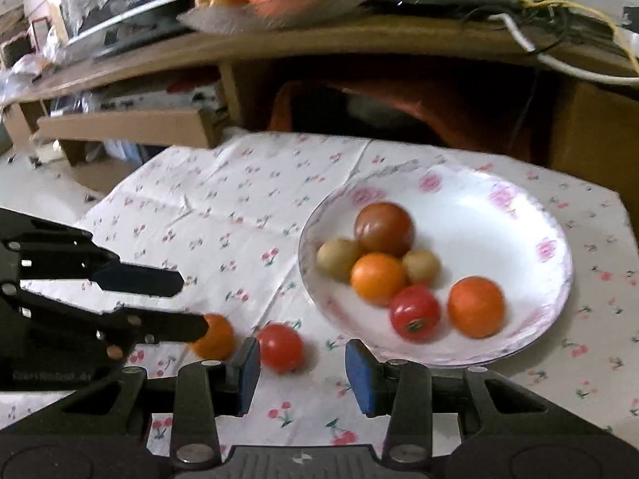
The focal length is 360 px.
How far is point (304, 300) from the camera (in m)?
0.253
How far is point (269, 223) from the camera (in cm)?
32.1
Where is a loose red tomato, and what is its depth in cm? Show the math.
Position in the image: (281, 347)
Endpoints: (278, 323), (288, 373)
Apparent size = √((288 − 278)² + (373 − 323)²) = 51 px
Physical size ≈ 3.0 cm
Depth = focal length × physical size ÷ apparent size = 360 × 3.0 ÷ 51 = 21.2 cm
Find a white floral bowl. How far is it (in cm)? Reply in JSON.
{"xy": [531, 218], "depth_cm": 22.6}
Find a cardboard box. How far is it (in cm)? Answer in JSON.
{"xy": [130, 127], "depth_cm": 51.7}
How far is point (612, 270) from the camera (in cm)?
20.6
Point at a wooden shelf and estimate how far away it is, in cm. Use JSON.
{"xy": [351, 46], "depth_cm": 31.8}
